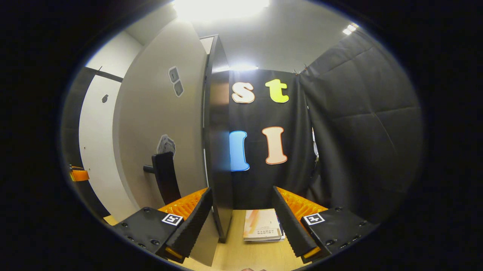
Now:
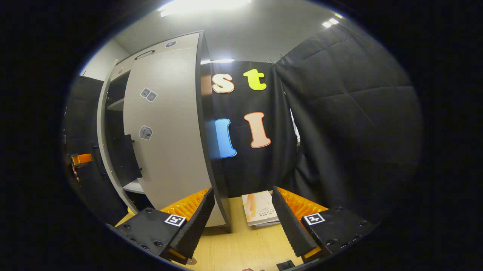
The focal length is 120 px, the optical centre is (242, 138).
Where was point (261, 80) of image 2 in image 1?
[283, 92]
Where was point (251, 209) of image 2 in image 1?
[251, 225]
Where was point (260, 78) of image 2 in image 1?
[283, 89]
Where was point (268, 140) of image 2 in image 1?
[285, 158]
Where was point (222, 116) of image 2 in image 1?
[238, 128]
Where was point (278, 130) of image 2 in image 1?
[296, 147]
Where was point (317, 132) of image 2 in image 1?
[336, 153]
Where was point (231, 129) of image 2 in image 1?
[247, 142]
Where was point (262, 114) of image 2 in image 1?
[281, 129]
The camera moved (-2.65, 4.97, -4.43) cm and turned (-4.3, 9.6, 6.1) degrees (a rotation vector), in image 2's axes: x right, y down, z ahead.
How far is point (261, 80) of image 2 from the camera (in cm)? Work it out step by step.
Match in image 1: (283, 92)
Lens distortion: too large to triangulate
Depth by eye ≈ 102.1 cm
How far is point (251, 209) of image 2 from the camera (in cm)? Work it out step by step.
Match in image 1: (251, 225)
Lens distortion: too large to triangulate
Depth by eye ≈ 52.6 cm
